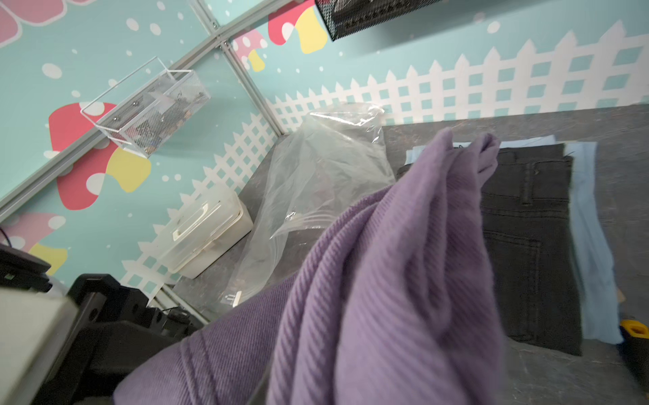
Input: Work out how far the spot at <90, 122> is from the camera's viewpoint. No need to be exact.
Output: 589 mm
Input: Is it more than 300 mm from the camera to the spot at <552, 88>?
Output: yes
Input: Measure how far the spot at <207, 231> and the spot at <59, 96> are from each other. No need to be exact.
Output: 455 mm
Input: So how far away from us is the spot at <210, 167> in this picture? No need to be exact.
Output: 858 mm
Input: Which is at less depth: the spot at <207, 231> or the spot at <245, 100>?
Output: the spot at <207, 231>
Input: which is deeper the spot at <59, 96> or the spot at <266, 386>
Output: the spot at <59, 96>
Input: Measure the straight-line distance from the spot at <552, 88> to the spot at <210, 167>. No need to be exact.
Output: 1020 mm
